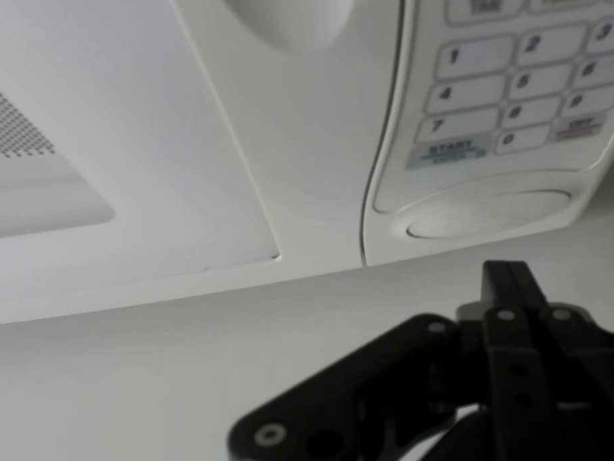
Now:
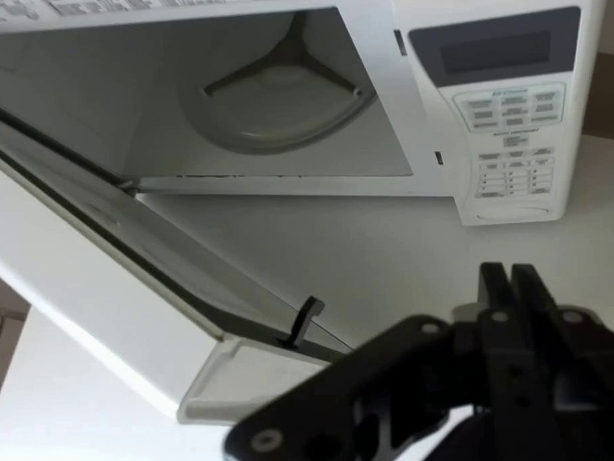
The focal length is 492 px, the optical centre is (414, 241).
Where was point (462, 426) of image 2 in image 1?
on the gripper
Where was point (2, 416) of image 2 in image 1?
out of view
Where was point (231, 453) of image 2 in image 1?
on the gripper
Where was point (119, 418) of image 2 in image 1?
out of view
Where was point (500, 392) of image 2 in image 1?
on the gripper
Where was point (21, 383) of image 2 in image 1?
out of view
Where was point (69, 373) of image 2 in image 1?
out of view
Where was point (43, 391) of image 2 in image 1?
out of view
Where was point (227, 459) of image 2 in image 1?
on the gripper
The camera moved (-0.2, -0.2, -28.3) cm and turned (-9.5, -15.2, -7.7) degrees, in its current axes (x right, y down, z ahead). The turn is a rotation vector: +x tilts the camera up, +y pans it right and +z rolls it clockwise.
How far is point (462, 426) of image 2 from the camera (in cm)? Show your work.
In image 1: it moves with the camera, so can't triangulate
Estimated depth ≈ 9.0 cm
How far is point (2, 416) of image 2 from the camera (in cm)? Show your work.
In image 1: out of view, so can't triangulate
Estimated depth ≈ 52.3 cm
